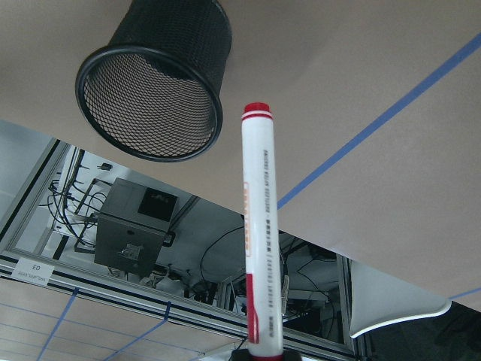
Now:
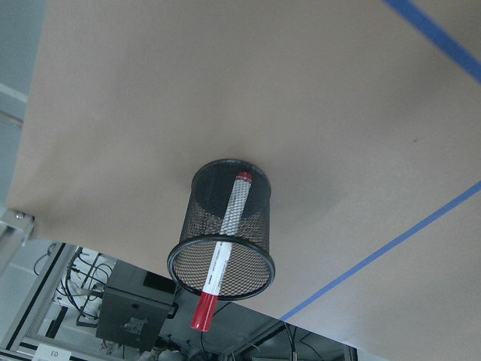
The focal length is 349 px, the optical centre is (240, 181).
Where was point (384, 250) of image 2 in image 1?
[376, 126]
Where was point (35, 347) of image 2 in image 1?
[16, 261]
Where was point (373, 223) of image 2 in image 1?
[364, 85]
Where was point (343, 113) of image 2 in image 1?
out of view
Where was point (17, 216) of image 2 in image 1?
out of view
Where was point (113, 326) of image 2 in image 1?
[111, 252]
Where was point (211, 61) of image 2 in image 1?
out of view
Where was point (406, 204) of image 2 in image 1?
[407, 54]
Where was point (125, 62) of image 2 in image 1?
out of view
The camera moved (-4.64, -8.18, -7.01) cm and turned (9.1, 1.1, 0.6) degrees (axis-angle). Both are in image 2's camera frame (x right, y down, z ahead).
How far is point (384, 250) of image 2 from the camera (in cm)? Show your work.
Match in image 1: (376, 126)
Lens distortion: small
With the camera's turn undone = (376, 126) rotated by (-9.1, -1.1, -0.6) degrees = (366, 181)
Parallax in y = 181 - 250 = -69 px
Pixels from centre = 181 - 181 = 0 px
Depth = (focal length * move down - pixels from centre * move ahead) / parallax = (349 * (-8.18) - 0 * (-7.01)) / (-69) = (-2854.82 - 0) / (-69) = -2854.82 / (-69) = 41.4 cm
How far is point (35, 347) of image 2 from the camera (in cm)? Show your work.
Match in image 1: (16, 261)
Lens distortion: small
With the camera's turn undone = (16, 261) rotated by (-9.1, -1.1, -0.6) degrees = (-4, 326)
Parallax in x = -4 - 35 = -39 px
Pixels from centre = -4 - 240 = -244 px
Depth = (focal length * move right - pixels from centre * move ahead) / parallax = (349 * (-4.64) - (-244) * (-7.01)) / (-39) = (-1619.36 - 1710.44) / (-39) = -3329.8 / (-39) = 85.4 cm
